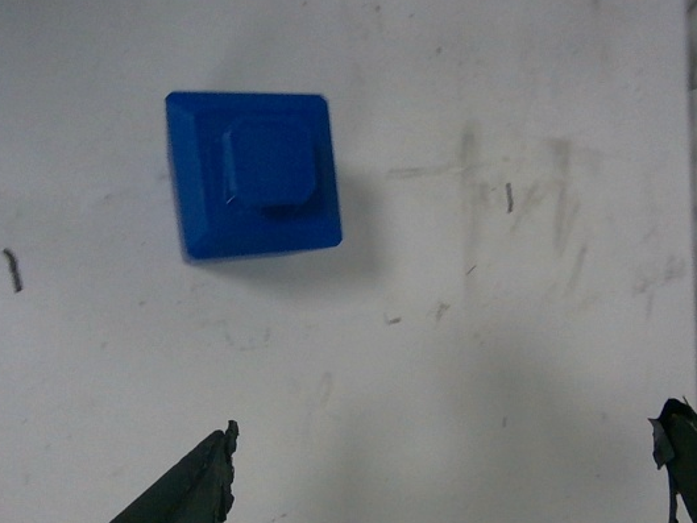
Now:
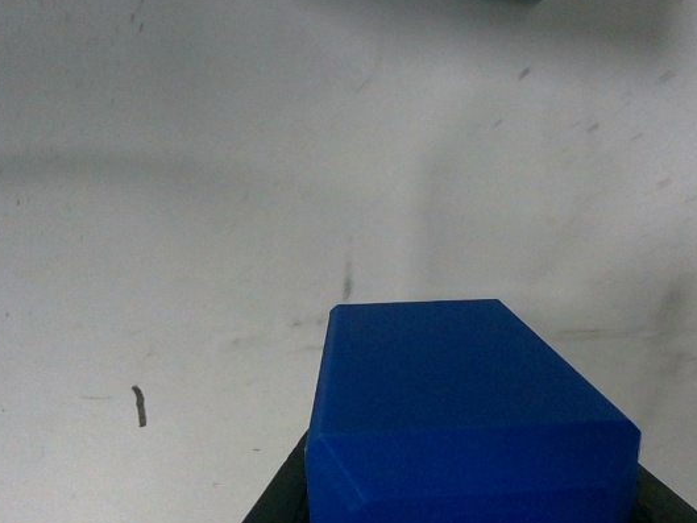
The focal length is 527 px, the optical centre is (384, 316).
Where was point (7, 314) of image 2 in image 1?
out of view
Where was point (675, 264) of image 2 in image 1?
[462, 112]
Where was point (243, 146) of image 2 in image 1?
[89, 17]
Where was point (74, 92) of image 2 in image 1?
out of view
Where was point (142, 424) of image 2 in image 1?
[17, 290]
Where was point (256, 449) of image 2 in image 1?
[140, 304]
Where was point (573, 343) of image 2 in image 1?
[402, 180]
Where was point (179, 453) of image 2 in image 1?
[61, 317]
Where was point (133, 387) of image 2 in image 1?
[3, 252]
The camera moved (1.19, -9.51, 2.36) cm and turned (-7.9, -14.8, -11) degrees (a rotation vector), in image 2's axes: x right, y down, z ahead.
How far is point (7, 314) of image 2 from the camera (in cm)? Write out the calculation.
Same point in image 1: out of view, so can't triangulate
Depth: about 17.1 cm
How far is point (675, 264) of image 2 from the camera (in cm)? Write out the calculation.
Same point in image 1: (462, 112)
Lens distortion: small
With the camera's turn undone = (462, 112) rotated by (7.9, 14.8, 11) degrees = (673, 36)
Disparity in y = 36 - 264 = -228 px
Pixels from centre = 36 - 316 = -280 px
Depth = (focal length * move down - pixels from centre * move ahead) / disparity = (527 * (-9.51) - (-280) * 2.36) / (-228) = (-5011.77 - (-660.8)) / (-228) = -4350.97 / (-228) = 19.1 cm
